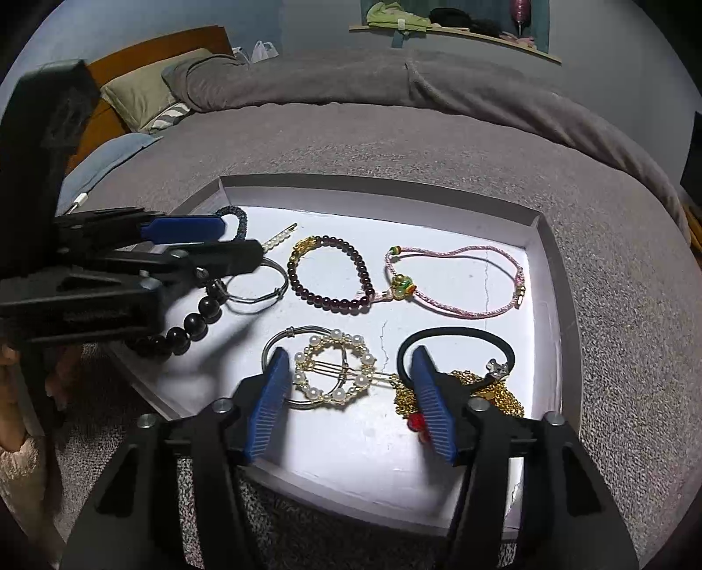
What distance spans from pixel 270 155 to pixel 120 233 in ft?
0.917

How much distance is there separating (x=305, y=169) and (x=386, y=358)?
0.255m

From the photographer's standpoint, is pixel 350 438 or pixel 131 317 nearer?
pixel 131 317

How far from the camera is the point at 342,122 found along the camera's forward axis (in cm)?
43.7

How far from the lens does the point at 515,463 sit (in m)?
0.086

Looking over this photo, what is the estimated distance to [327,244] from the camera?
0.638 ft

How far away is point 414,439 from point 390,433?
0.012m

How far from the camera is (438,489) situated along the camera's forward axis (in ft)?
0.282

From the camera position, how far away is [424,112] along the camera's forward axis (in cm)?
46.2

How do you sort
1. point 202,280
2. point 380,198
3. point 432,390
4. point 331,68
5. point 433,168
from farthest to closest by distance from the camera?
1. point 331,68
2. point 433,168
3. point 380,198
4. point 202,280
5. point 432,390

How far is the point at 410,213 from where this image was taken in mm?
195

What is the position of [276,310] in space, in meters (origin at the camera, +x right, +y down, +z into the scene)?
(-0.044, 0.014, 0.161)

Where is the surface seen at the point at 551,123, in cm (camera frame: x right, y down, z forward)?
(42.9, -34.4, 36.6)

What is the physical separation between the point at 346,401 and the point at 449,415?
0.058 metres

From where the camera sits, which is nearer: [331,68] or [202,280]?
[202,280]

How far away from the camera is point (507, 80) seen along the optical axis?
1.300ft

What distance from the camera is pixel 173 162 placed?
0.427 metres
